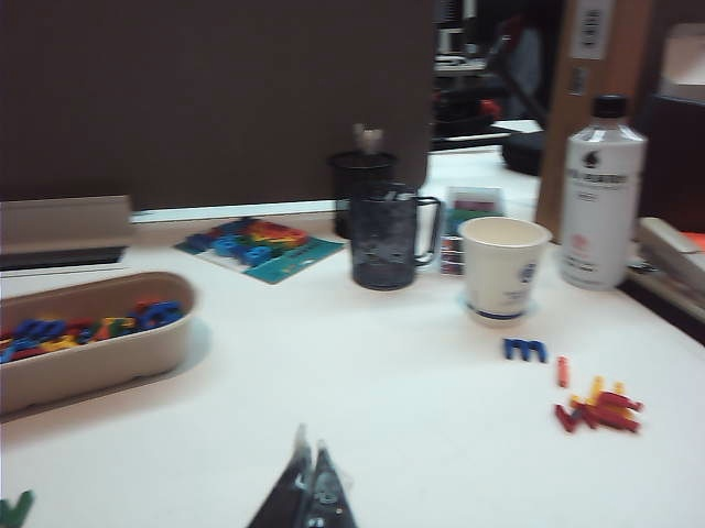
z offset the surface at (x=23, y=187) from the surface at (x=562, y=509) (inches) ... 14.6
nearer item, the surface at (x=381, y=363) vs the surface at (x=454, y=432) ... surface at (x=454, y=432)
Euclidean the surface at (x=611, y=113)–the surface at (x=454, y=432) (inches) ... 12.9
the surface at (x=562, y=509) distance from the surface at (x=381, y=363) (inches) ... 6.6
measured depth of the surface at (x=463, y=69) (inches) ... 141.2
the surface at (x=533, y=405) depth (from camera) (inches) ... 14.3
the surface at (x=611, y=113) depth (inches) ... 18.2
